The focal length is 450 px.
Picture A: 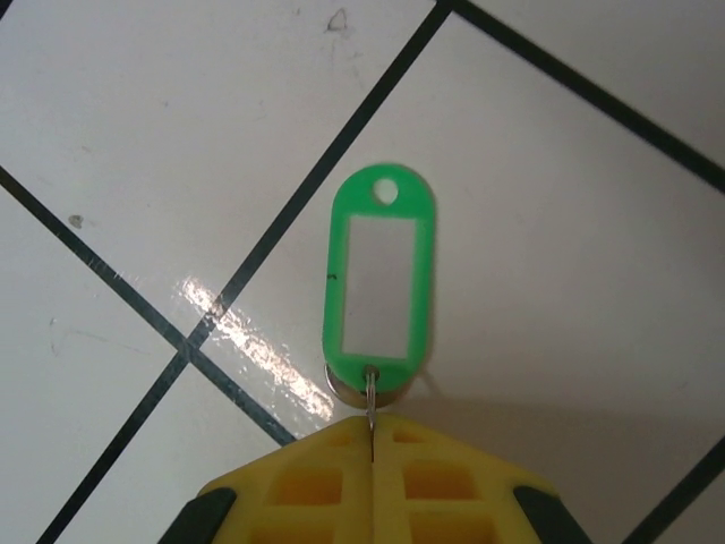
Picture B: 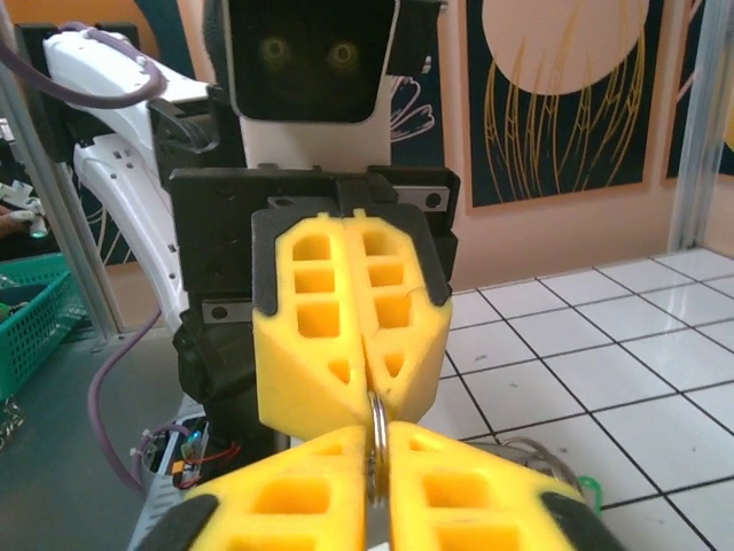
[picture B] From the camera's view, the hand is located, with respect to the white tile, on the left.
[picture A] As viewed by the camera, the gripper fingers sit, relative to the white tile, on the right.
